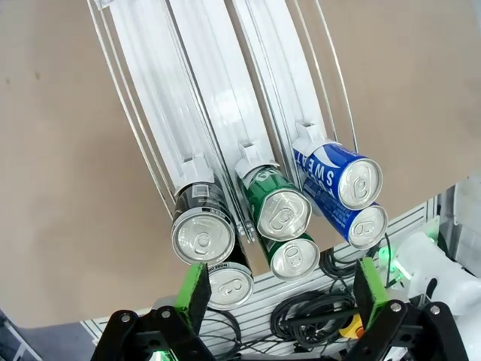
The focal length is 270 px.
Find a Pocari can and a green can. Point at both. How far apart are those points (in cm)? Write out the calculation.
Pocari can: pixel (349, 176), depth ≈ 23.8 cm
Green can: pixel (293, 259), depth ≈ 25.5 cm
Gap across the image ≈ 9.4 cm
Depth gap = 25.5 - 23.8 = 1.7 cm
Total distance = sqrt(gap across the image^2 + depth gap^2) = sqrt(9.4^2 + 1.7^2) = 9.6 cm
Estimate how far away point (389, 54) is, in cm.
34.4
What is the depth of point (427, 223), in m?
0.64
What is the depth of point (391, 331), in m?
0.07
